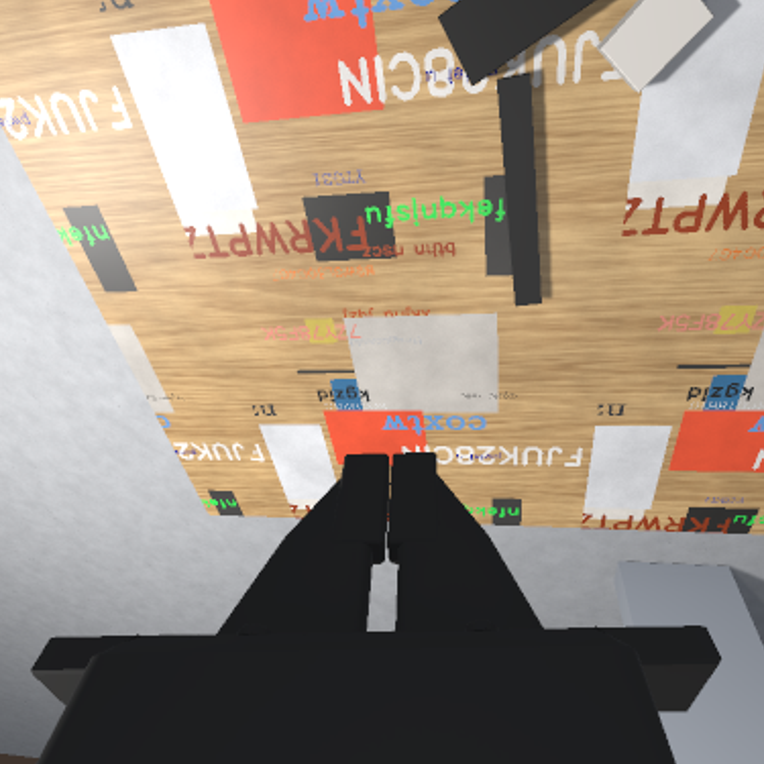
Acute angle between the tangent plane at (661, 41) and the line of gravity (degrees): 90
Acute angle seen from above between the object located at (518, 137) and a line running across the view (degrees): 77
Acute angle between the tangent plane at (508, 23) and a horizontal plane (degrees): 0
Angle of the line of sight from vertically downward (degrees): 39
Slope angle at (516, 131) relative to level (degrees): 0
